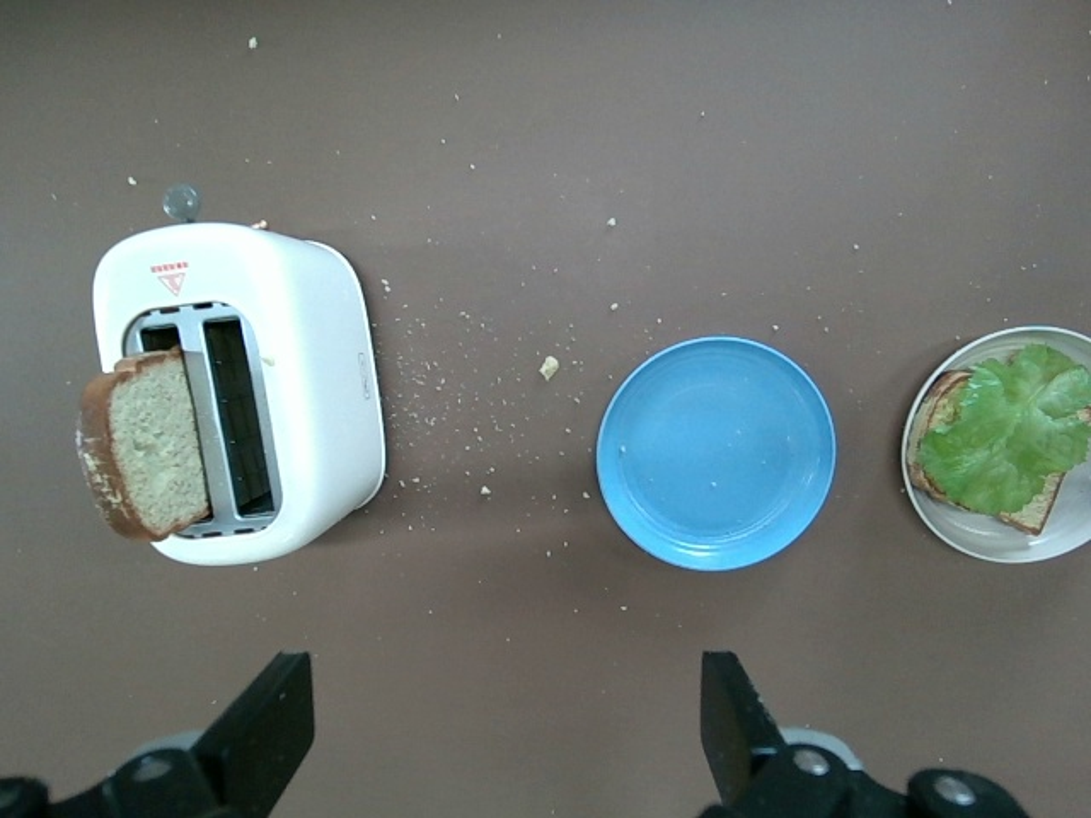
[request] In a per-half count of items, which half's total, left or right, does the green lettuce leaf not add to?
a: right b: left
[reply] b
[request] Rotate this picture by 180°. Which side is the green lettuce leaf on relative to the toaster, left or right?
a: left b: right
[reply] a
[request] If the items were listed from top to bottom as they appear in the image, would the toaster come before the green lettuce leaf?
a: yes b: no
[reply] a
[request] If you faced the camera, which of your ears, left or right, would be farther from the blue plate near (718, 447)?
a: right b: left
[reply] a
